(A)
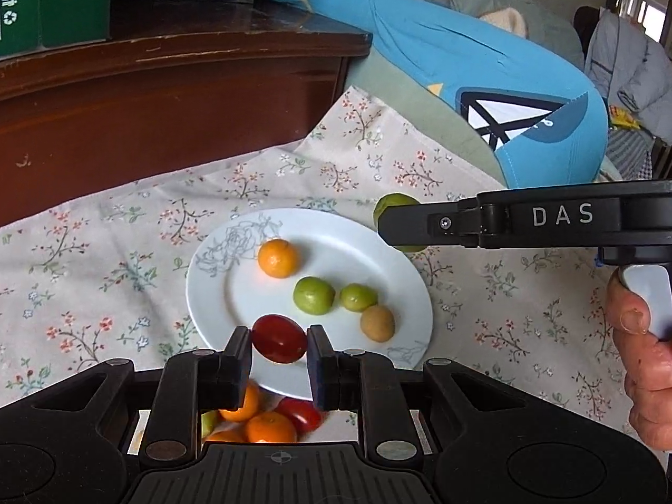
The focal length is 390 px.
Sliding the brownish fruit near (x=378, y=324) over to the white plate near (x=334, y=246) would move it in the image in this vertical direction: up.
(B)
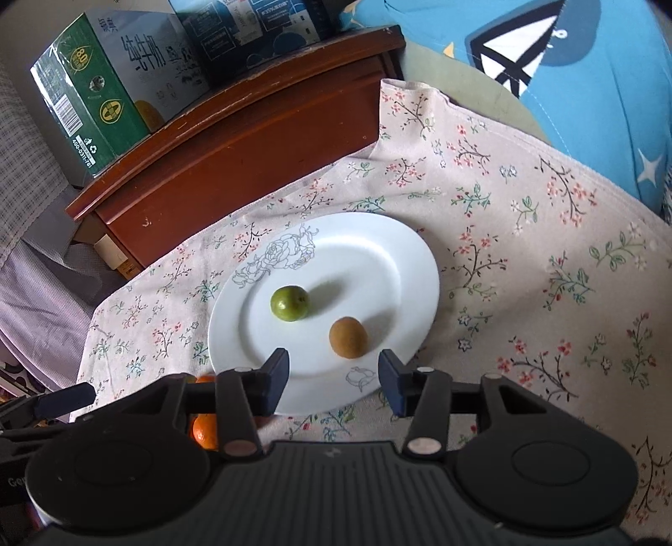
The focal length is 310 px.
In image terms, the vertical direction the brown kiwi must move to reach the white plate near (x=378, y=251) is up.
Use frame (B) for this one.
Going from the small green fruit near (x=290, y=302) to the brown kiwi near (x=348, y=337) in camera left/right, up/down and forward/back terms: 0.04 metres to the right, 0.02 metres down and 0.04 metres back.
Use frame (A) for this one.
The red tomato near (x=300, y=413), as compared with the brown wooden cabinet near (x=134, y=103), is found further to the right in the image.
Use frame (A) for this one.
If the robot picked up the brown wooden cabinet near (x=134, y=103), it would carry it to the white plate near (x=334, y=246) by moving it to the right in the frame.
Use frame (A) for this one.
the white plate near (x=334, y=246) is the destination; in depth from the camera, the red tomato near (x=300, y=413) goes farther
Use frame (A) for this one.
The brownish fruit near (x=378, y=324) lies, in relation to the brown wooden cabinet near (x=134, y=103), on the right side of it in the image.
